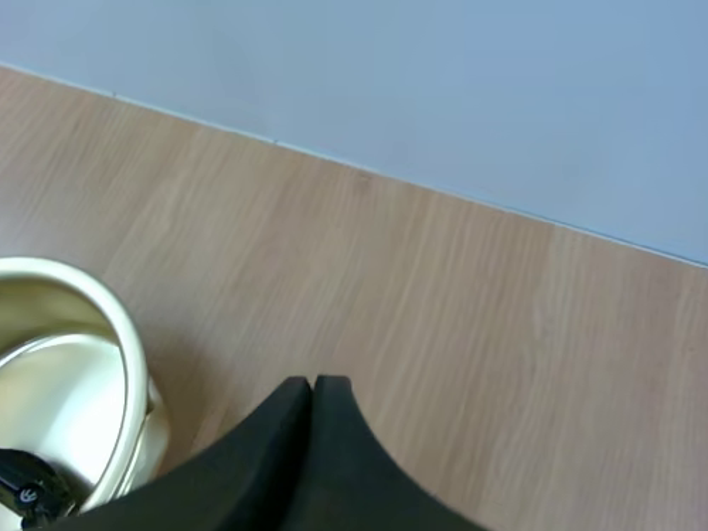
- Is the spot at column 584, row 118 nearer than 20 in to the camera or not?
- Yes
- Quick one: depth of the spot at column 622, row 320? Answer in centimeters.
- 32.4 cm
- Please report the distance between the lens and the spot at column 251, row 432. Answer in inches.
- 3.5 in
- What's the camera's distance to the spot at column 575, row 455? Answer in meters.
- 0.296 m
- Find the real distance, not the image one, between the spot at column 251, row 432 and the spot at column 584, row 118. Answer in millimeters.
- 236 mm
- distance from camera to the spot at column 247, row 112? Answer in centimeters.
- 37.9 cm
